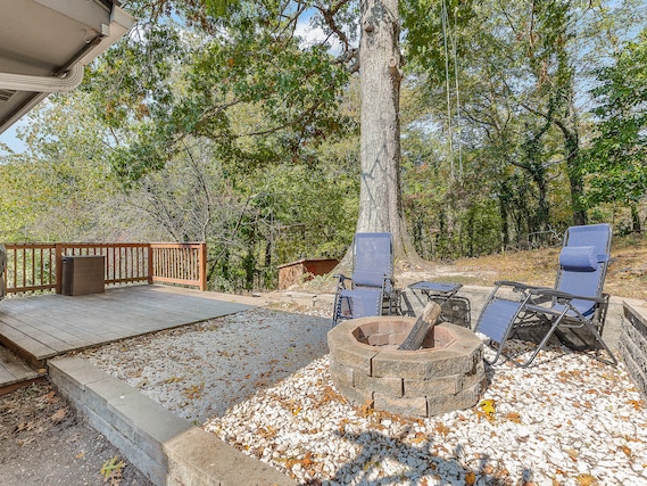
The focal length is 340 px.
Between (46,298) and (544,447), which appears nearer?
(544,447)

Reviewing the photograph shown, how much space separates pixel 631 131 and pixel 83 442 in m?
9.26

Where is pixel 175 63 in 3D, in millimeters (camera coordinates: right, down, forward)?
(-3458, -4191, 7744)

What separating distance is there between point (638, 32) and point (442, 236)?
7.44 m

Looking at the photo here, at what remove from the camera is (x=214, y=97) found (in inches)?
286

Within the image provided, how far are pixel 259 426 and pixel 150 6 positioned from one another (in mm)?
7450

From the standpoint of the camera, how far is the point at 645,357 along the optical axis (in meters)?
2.25

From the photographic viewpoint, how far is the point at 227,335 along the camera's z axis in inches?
143

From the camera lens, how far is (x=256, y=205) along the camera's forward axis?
10.8m

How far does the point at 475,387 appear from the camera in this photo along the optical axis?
206 cm

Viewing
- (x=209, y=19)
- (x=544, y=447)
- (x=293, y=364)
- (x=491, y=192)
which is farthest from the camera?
(x=491, y=192)

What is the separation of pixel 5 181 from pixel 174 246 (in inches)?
334

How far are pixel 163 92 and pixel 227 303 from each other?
4473mm

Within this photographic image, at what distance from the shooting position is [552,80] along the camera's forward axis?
350 inches

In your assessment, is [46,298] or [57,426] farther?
[46,298]

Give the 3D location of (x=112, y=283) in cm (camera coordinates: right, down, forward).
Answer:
(-421, 81, 655)

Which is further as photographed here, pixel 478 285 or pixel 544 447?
pixel 478 285

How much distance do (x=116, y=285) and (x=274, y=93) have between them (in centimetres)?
501

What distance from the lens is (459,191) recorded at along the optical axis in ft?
32.0

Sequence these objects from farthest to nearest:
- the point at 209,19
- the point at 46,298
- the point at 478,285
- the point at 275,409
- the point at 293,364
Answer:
1. the point at 209,19
2. the point at 46,298
3. the point at 478,285
4. the point at 293,364
5. the point at 275,409

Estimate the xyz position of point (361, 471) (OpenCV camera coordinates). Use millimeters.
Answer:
(170, 1050, 1550)

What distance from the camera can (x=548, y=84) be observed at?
843 cm

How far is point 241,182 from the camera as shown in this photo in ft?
34.4
